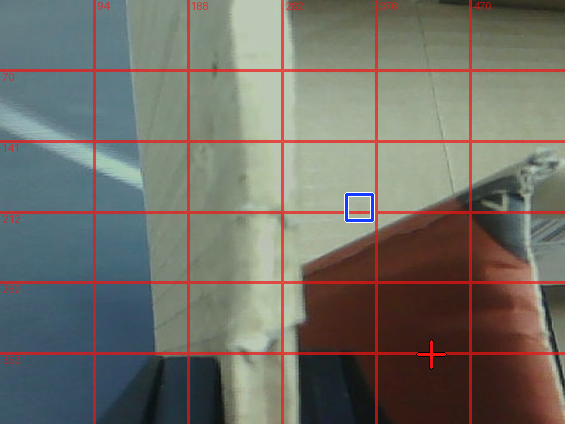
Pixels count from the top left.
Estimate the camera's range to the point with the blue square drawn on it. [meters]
0.315 m
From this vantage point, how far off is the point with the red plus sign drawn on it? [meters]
0.172 m
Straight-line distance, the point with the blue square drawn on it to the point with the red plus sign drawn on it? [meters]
0.148 m
